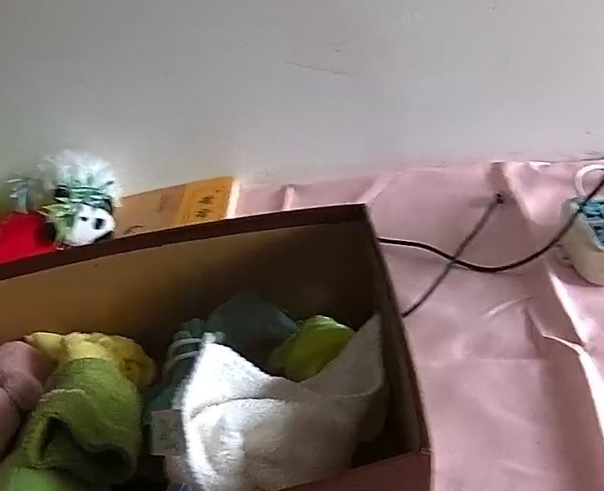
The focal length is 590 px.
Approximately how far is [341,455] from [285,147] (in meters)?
0.42

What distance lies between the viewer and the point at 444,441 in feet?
1.15

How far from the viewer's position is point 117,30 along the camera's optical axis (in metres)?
0.57

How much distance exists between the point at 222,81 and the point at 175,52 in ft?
0.19

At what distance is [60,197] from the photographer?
0.58 m

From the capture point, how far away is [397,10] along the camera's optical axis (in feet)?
1.85

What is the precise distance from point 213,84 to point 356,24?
0.16 meters

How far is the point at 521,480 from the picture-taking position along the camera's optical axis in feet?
1.04

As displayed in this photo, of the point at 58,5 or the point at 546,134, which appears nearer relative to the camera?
the point at 58,5

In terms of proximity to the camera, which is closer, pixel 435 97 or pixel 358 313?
pixel 358 313

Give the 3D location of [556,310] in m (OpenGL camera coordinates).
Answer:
(0.194, -0.044, -0.428)

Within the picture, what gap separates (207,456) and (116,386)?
10.4 cm

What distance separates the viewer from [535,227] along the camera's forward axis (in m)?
0.52

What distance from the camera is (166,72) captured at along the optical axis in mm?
597

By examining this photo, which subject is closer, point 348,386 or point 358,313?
point 348,386

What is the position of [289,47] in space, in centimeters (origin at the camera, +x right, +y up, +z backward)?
(-1.1, 20.1, -58.6)

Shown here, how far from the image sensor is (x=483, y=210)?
565 mm

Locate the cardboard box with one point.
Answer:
(399, 392)
